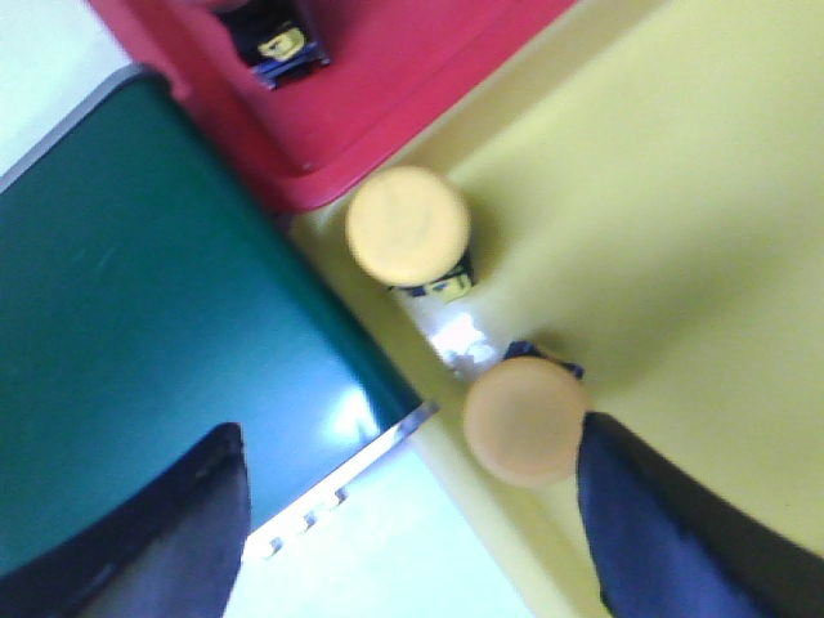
Operator: Robot, is the red tray at (301, 140) under 0.1 m from your finger tips? (yes/no)
Robot: No.
Operator: Is the yellow button at (407, 219) within 0.01 m of the gripper's line of approach? (yes/no)
Robot: No.
Operator: Tell me whether the jaws would still fall short of the yellow button at (407, 219) once pushed 0.2 m along their axis. (yes/no)
Robot: No.
